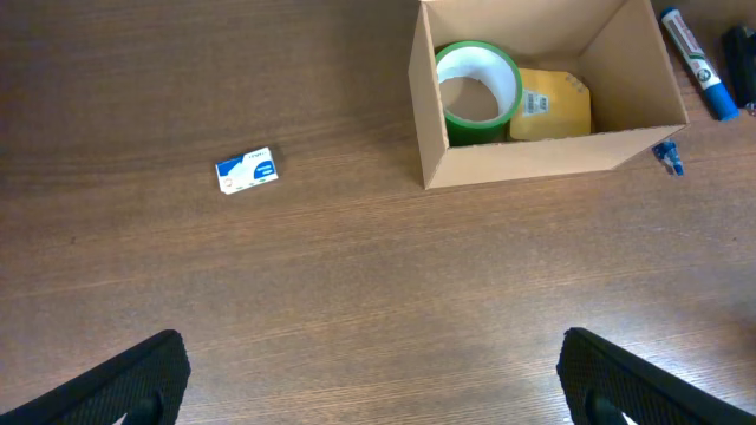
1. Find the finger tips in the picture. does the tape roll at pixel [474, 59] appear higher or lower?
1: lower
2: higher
2
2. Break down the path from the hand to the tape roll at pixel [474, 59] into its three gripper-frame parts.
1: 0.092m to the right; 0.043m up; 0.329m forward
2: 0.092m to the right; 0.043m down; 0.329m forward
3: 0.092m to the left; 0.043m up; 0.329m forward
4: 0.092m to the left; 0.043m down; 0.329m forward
1
